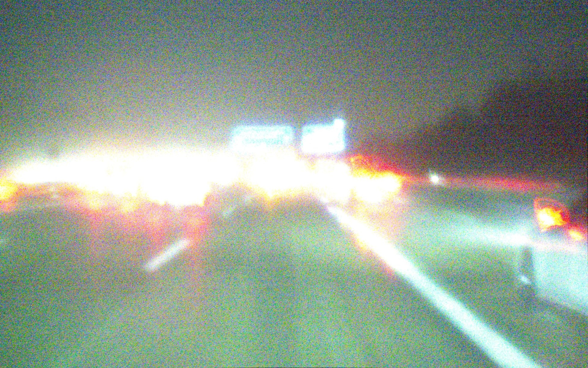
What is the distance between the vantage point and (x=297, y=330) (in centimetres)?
993

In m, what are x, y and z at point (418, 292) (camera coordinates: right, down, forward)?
(1.54, 1.35, 12.78)

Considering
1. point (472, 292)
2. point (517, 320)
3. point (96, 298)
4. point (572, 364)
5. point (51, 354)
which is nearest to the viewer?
point (572, 364)

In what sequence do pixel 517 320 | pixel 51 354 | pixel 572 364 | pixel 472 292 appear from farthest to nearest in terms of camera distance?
pixel 472 292, pixel 517 320, pixel 51 354, pixel 572 364

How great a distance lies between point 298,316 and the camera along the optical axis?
10568 mm

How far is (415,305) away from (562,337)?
2354 millimetres

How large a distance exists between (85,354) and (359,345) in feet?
7.58

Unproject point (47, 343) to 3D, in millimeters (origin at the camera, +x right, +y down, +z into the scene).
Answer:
(-2105, 1394, 9031)

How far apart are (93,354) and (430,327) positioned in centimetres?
321

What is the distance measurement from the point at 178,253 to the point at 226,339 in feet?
30.6

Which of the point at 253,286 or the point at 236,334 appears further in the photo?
the point at 253,286

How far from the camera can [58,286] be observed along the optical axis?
1340 cm

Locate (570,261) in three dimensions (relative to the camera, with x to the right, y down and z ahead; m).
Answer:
(2.50, 0.73, 9.43)

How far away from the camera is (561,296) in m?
9.91

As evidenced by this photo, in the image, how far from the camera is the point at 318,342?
9139 mm

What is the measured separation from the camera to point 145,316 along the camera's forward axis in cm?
1052

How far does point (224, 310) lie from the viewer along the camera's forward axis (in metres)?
11.0

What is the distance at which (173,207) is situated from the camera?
106ft

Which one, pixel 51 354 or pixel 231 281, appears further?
pixel 231 281

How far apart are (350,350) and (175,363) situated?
4.99ft

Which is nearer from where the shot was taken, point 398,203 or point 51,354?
point 51,354

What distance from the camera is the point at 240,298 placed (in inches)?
472

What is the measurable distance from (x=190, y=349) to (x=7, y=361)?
147 cm
